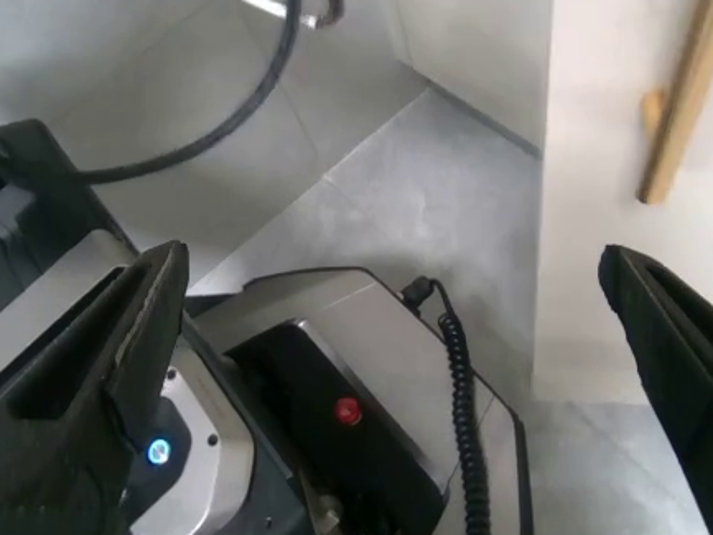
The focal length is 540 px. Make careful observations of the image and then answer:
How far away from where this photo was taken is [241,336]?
664 millimetres

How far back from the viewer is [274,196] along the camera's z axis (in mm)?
943

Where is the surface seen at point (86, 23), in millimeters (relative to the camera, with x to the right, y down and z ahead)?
(-299, -271, 603)

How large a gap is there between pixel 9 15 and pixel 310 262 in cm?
54.5

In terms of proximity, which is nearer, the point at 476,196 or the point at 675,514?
the point at 675,514

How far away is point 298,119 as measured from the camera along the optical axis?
86.0cm

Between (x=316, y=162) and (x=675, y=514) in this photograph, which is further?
(x=316, y=162)

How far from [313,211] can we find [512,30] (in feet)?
1.599

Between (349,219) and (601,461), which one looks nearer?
(601,461)

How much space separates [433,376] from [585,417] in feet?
0.762

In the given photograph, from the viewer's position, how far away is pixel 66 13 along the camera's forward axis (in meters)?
0.586

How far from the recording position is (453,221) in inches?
34.56

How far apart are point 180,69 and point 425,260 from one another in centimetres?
44.9

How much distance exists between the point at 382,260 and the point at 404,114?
282 mm

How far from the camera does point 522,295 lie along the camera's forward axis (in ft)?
2.582

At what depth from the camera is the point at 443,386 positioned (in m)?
0.602

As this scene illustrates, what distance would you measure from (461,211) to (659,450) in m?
0.433

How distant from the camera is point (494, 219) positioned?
84.9 centimetres

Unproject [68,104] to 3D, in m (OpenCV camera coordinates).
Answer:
(-0.344, -0.195, 0.650)

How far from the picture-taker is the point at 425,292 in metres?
0.694

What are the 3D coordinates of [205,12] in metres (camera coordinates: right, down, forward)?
(-0.183, -0.311, 0.661)
